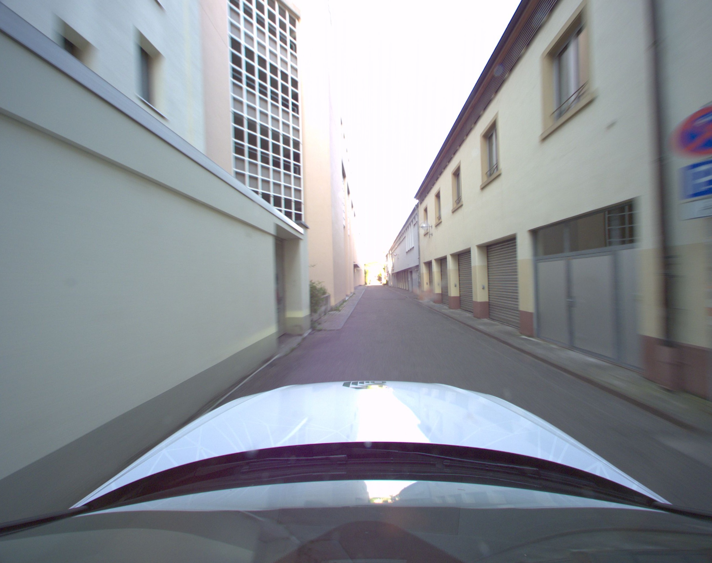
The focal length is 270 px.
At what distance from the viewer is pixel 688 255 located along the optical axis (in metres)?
3.54

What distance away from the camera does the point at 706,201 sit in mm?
3083

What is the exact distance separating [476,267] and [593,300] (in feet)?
17.5

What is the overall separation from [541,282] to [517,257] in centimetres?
103

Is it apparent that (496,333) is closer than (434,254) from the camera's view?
Yes

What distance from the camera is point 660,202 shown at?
11.8 feet

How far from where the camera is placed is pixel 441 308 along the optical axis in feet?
45.9

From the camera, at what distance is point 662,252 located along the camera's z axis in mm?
3722

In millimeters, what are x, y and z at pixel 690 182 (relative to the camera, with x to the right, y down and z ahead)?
(3937, -1153, 3182)

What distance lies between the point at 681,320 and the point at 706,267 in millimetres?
751

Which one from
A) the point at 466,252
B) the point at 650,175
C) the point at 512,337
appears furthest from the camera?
the point at 466,252

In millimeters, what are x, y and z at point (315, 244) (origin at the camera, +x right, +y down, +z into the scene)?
(-2286, -1737, 13315)

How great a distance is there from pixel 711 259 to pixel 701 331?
2.92ft

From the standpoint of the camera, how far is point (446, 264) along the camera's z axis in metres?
14.4

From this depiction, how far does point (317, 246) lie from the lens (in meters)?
13.3

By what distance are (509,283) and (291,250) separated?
711 centimetres

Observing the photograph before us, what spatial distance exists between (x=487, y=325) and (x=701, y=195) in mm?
6396

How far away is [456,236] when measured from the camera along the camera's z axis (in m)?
12.7

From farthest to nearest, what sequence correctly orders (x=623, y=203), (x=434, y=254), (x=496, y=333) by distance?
(x=434, y=254) > (x=496, y=333) > (x=623, y=203)

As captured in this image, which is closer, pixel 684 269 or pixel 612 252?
pixel 684 269

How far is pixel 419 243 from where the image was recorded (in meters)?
21.8

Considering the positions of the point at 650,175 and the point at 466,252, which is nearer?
the point at 650,175

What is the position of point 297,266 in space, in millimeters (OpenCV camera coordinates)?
(-1770, -375, 7470)
